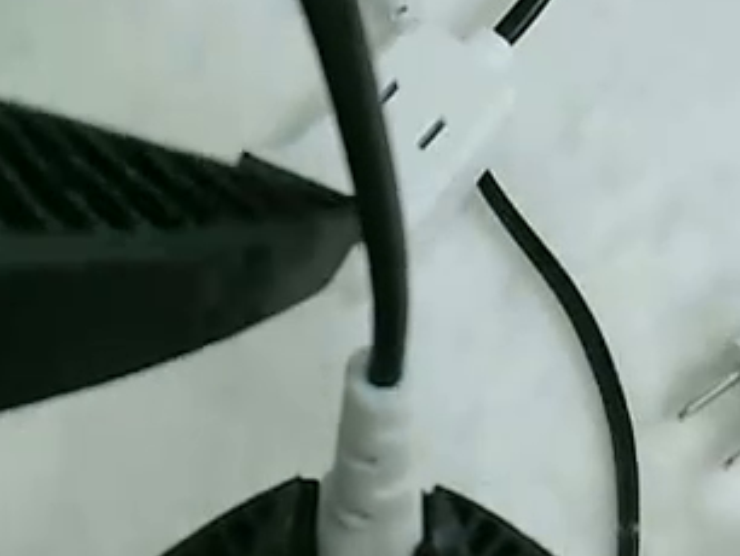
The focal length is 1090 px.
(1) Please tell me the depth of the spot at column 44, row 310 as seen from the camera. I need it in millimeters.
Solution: 80 mm
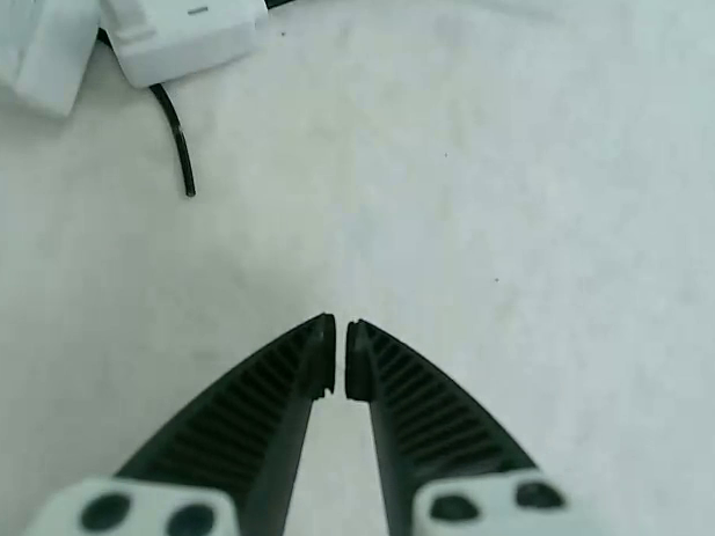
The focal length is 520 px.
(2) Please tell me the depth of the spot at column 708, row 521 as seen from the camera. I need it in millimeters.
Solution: 160 mm
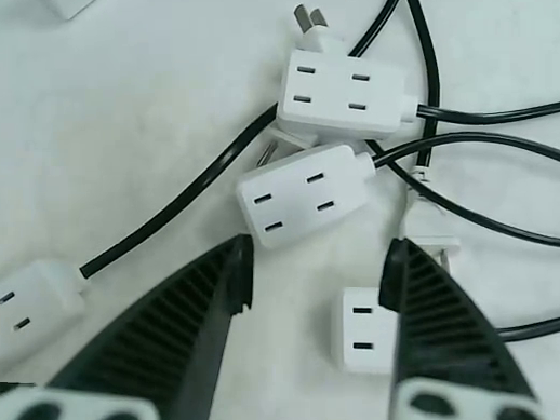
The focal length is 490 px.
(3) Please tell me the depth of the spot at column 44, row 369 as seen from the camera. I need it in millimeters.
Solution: 200 mm
